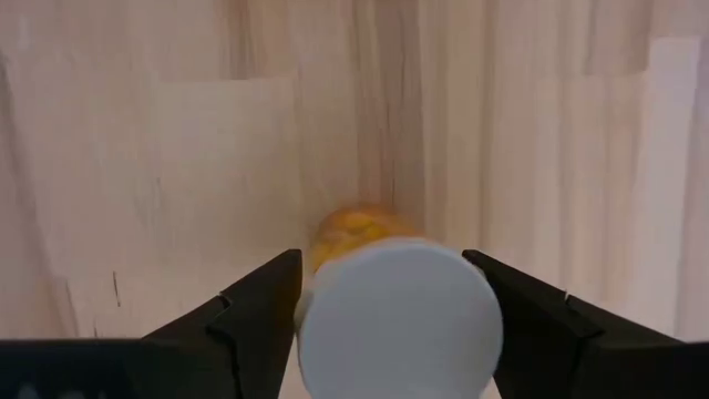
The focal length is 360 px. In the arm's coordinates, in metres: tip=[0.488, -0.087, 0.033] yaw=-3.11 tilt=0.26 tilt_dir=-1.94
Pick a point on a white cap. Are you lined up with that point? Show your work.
White cap: pixel (396, 316)
Spot straight below the gripper: (387, 263)
Gap right in the picture ≈ -0.005 m, ignoring height (the point only appears right of the landing spot because of the viewpoint)
Gap up in the picture ≈ -0.002 m
Picture right, in the arm's axes = (cos(yaw), sin(yaw)) = (cos(-3.11), sin(-3.11)) = (-1.000, -0.032)
Picture up, in the arm's axes = (-sin(yaw), cos(yaw)) = (0.032, -1.000)
Move = gap right · picture right + gap up · picture up = -0.005 · (-1.000, -0.032) + (-0.002) · (0.032, -1.000) = (0.005, 0.002) m
Goal = tip + move = (0.488, -0.087) + (0.005, 0.002) = (0.493, -0.085) m
Distance to move = √(0.005² + 0.002²) = 0.005 m
Lined up (within 0.02 m)? 0.005 < 0.02, so yes
